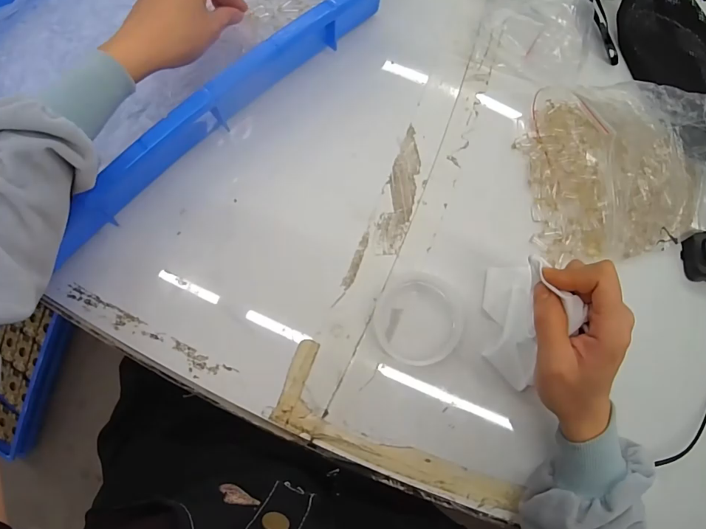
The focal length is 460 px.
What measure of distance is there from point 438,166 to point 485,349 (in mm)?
155

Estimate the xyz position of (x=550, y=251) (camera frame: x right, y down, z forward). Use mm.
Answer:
(173, -11, 369)

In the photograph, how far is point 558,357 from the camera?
0.263 m

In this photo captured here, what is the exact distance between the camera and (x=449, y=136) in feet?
1.261

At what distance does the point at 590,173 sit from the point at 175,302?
38.6 cm

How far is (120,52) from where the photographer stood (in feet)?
0.828

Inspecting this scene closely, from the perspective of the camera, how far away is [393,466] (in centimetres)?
33.6

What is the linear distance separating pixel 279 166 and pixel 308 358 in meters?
0.159

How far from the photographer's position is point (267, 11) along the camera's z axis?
38.3 cm

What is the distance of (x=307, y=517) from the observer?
228 mm

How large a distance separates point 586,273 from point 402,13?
0.311m

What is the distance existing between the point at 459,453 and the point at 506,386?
66mm

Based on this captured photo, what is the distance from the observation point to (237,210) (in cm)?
36.2

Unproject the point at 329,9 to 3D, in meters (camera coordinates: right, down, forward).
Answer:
(-0.010, -0.203, 0.322)

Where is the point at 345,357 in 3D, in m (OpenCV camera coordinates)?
(-0.005, 0.071, 0.347)

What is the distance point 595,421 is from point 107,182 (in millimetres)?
386

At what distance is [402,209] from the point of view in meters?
0.369

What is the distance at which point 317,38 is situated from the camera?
1.151 ft
